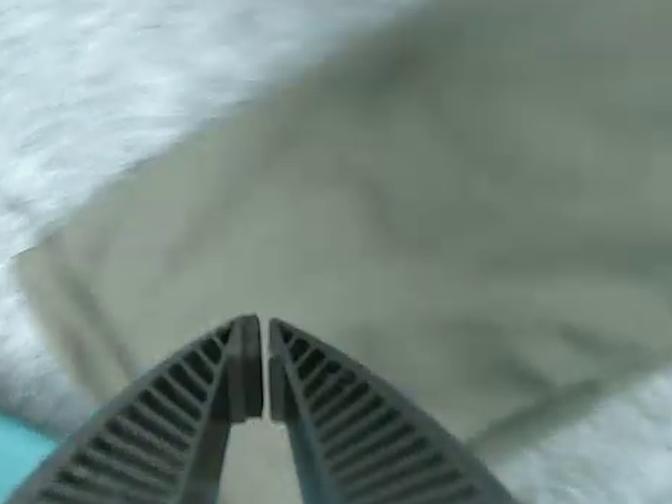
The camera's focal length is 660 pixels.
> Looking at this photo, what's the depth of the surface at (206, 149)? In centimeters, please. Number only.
23.7
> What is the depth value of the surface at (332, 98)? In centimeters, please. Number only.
23.3
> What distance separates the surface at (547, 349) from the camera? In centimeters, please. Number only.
23.9
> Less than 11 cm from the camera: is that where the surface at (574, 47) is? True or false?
false
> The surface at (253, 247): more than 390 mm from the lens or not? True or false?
false
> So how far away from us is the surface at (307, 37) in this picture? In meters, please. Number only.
0.231
